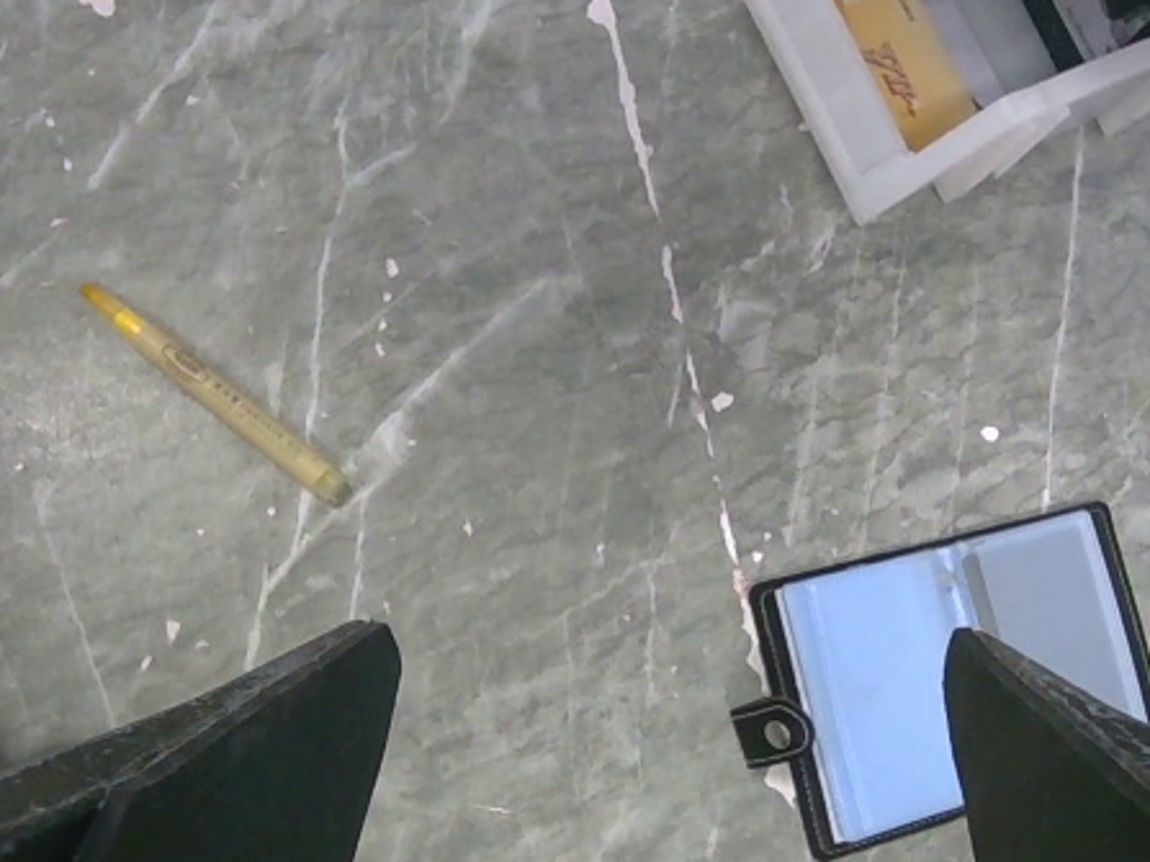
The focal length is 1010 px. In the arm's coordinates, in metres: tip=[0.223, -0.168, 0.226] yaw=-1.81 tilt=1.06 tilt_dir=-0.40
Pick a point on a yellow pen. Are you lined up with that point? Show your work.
Yellow pen: pixel (153, 340)
Spot straight below the gripper: (558, 683)
Offset right in the picture ≈ -0.138 m
Offset up in the picture ≈ 0.110 m
Picture right, in the arm's axes = (cos(yaw), sin(yaw)) = (cos(-1.81), sin(-1.81)) = (-0.237, -0.972)
Picture up, in the arm's axes = (-sin(yaw), cos(yaw)) = (0.972, -0.237)
Move = offset right × picture right + offset up × picture up = -0.138 × (-0.237, -0.972) + 0.110 × (0.972, -0.237) = (0.140, 0.108) m
New position = tip + move = (0.223, -0.168) + (0.140, 0.108) = (0.363, -0.060) m
Length of the move = √(0.140² + 0.108²) = 0.177 m
Lined up (within 0.02 m)? 0.177 ≥ 0.02, so no
